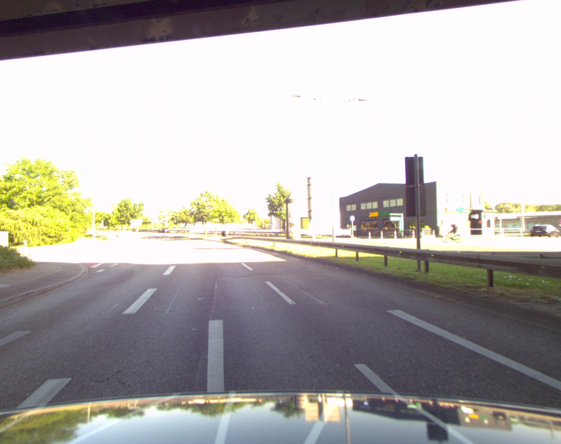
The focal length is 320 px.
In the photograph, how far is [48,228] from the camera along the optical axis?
130ft

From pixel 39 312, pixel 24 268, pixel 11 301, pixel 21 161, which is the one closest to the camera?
pixel 39 312

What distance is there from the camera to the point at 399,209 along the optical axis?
49500 millimetres

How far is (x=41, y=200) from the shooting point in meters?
48.8

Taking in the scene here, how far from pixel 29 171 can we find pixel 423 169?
2503 inches

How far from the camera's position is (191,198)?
57525 mm

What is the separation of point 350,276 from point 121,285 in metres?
7.81

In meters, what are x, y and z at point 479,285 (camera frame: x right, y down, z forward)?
(4.62, 1.53, 8.33)

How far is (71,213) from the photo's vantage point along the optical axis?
153ft

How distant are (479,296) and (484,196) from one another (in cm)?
4976

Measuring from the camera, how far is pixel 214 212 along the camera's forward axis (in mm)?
50136

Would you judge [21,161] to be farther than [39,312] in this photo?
Yes

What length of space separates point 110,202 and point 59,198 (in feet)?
46.4

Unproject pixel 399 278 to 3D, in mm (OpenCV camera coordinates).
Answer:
(3174, 1594, 9375)

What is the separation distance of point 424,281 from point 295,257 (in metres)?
9.29

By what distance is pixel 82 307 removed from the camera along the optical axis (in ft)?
22.7

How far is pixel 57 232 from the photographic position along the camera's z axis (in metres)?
41.0

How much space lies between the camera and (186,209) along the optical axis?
70.5m

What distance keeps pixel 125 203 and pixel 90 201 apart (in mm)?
5979

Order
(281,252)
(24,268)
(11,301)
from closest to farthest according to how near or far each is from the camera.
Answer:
(11,301) → (24,268) → (281,252)

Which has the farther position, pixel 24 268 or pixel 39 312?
pixel 24 268

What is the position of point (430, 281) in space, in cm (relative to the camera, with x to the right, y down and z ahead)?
(374, 155, 882)

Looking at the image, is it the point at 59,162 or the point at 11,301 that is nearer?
the point at 11,301
